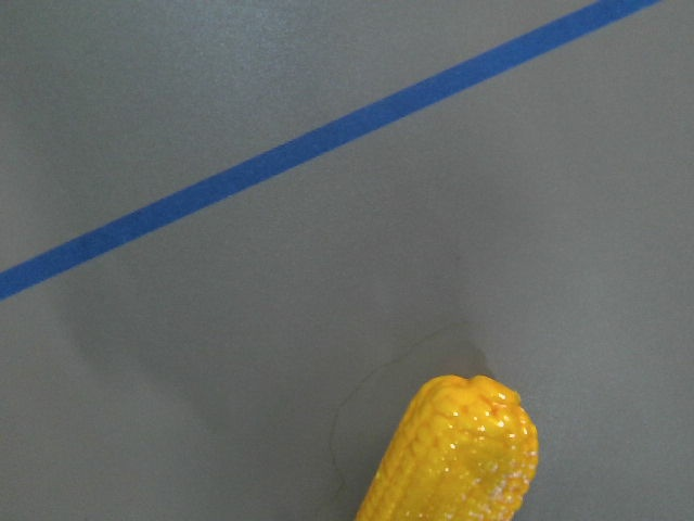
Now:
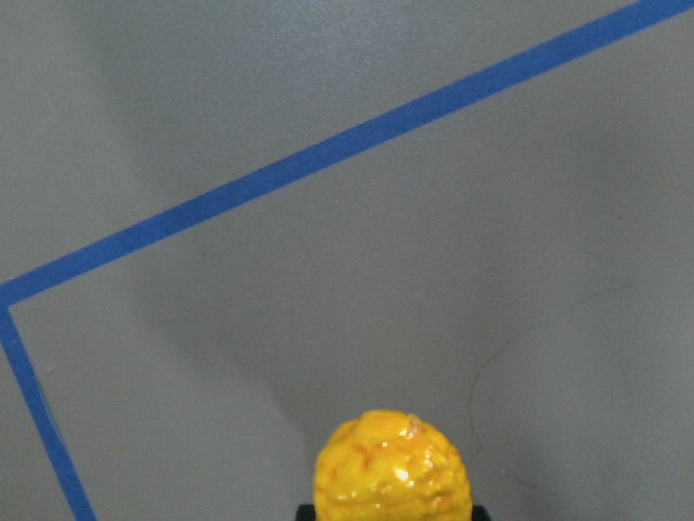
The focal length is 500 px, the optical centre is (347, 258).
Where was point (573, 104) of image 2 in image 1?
[412, 155]
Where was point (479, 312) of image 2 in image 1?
[337, 353]
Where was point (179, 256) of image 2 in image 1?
[31, 312]
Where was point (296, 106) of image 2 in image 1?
[148, 158]
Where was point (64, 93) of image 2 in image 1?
out of view
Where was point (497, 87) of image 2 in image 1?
[342, 139]
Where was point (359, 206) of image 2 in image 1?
[216, 255]
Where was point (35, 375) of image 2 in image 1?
out of view
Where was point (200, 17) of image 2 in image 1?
[46, 70]
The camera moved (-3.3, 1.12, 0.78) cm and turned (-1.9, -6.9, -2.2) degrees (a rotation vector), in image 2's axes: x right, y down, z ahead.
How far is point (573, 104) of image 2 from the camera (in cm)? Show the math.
Match in image 1: (412, 155)
Lens distortion: small
Corrected for the turn = (412, 155) rotated by (1.9, 6.9, 2.2) degrees = (480, 139)
Parallax in x = 480 - 573 = -93 px
Pixels from centre = 480 - 347 = 133 px
Depth = (focal length · move right - pixels from centre · move ahead) / parallax = (500 · (-3.3) - 133 · 0.78) / (-93) = (-1650 - 103.74) / (-93) = -1753.74 / (-93) = 18.9 cm
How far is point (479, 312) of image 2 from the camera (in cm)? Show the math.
Match in image 1: (337, 353)
Lens distortion: small
Corrected for the turn = (337, 353) rotated by (1.9, 6.9, 2.2) degrees = (394, 337)
Parallax in x = 394 - 479 = -85 px
Pixels from centre = 394 - 347 = 47 px
Depth = (focal length · move right - pixels from centre · move ahead) / parallax = (500 · (-3.3) - 47 · 0.78) / (-85) = (-1650 - 36.66) / (-85) = -1686.66 / (-85) = 19.8 cm
